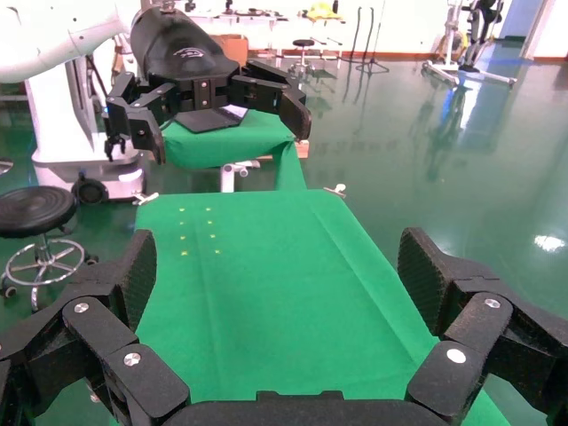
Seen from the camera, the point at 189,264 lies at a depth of 75.9 cm.
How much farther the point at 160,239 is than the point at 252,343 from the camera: 20.1 cm.
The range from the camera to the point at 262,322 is 65.6 cm.
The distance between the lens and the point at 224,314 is 66.1 cm.
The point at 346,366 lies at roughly 60.3 cm from the camera.
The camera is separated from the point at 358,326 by 67.3 cm.
